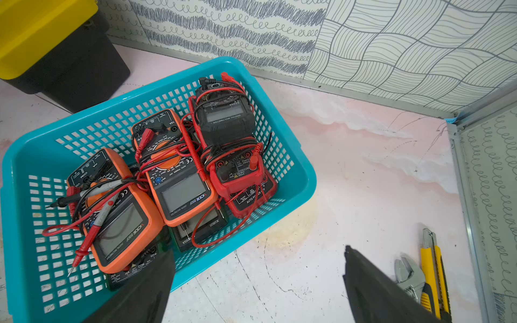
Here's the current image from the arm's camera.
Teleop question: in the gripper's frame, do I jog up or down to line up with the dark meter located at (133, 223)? It's down.
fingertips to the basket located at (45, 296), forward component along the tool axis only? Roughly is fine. 2 inches along the approach axis.
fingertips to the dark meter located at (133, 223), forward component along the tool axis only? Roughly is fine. 4 inches along the approach axis.
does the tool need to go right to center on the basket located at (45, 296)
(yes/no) no
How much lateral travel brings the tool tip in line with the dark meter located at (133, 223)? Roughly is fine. Best guess: 6 inches left.
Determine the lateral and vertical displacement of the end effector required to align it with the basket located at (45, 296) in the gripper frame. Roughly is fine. It's 9 inches left and 5 inches down in the gripper's frame.
